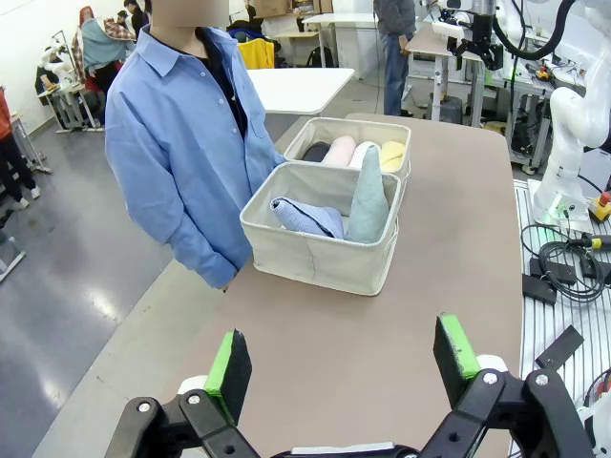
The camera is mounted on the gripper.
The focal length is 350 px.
Depth estimate for the surface at 155,65, please.
The scene depth at the surface at 155,65 is 0.547 m.
Estimate how far from the lens the surface at 136,301 is.
In camera coordinates, the surface at 136,301 has a depth of 1.847 m.
How far from the camera would you say the surface at 387,179 is?
The camera is separated from the surface at 387,179 by 0.714 m.
